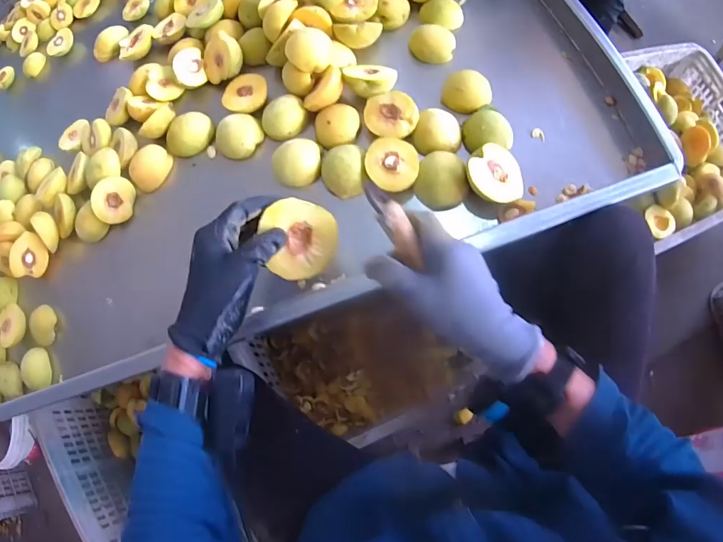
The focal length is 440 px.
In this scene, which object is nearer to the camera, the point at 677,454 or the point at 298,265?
the point at 677,454

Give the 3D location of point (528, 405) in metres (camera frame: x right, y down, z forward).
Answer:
(0.134, 0.109, 0.324)

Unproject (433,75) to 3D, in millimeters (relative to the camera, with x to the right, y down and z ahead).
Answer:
(101, -279, 575)

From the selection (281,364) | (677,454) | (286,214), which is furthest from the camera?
(281,364)

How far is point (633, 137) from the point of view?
49.3cm

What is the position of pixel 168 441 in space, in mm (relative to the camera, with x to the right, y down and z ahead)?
(-165, 144, 327)

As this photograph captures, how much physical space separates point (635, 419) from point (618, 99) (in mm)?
439

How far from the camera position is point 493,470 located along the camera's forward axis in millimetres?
408

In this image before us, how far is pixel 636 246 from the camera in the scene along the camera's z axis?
15.06 inches

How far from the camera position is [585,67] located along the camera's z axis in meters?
0.52

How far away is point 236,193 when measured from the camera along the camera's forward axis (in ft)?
1.82

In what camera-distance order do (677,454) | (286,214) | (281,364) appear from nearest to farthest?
(677,454), (286,214), (281,364)

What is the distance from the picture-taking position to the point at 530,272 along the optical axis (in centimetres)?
43.8

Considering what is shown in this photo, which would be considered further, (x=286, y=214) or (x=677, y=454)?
(x=286, y=214)

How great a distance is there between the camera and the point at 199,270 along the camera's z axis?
370 mm

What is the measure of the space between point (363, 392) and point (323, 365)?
0.259 feet

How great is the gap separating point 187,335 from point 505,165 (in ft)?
1.22

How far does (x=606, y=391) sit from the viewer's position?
30.8 centimetres

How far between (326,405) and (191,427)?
14.68 inches

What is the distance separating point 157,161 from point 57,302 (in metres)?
0.27

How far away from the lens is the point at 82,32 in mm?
680

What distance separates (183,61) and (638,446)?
70.1cm
